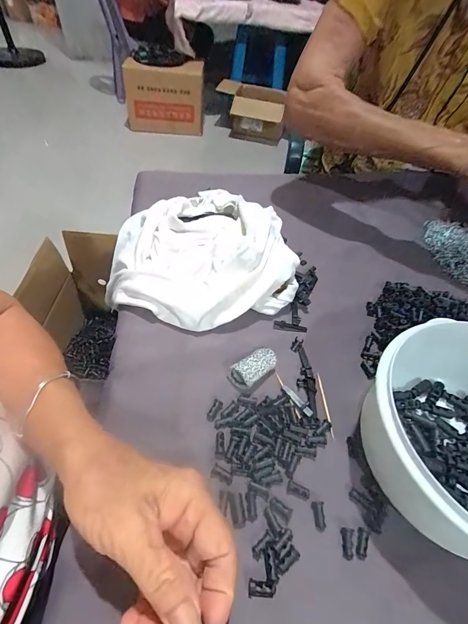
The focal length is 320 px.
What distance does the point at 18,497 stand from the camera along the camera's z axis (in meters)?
0.235

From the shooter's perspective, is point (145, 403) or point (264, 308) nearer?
point (145, 403)

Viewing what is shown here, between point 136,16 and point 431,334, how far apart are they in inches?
90.45

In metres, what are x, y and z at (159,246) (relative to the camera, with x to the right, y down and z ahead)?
(-0.086, -0.076, 0.366)

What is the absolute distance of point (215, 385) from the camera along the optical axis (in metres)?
0.289

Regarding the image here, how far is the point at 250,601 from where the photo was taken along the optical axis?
0.644 ft

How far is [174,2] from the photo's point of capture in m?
1.560

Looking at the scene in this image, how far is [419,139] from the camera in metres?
0.342

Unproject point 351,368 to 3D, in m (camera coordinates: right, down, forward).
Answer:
(0.114, 0.055, 0.307)

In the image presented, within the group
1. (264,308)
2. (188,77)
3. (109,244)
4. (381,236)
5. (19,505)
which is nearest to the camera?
(19,505)

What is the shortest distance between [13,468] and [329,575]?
0.229 metres

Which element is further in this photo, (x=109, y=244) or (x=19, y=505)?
(x=109, y=244)

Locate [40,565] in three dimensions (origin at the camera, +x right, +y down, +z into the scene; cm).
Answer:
(-14.7, 19.3, 24.1)

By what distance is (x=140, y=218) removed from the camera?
15.47 inches

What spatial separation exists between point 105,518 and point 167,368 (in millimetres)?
142

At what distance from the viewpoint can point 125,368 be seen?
294mm

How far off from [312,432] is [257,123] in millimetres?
1872

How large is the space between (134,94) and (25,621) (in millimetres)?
2039

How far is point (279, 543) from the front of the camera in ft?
0.702

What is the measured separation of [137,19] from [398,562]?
2394 mm

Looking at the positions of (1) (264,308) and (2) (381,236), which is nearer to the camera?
(1) (264,308)

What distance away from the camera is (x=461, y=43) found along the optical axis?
0.407 meters

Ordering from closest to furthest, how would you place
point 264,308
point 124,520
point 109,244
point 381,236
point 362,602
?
point 124,520
point 362,602
point 264,308
point 381,236
point 109,244
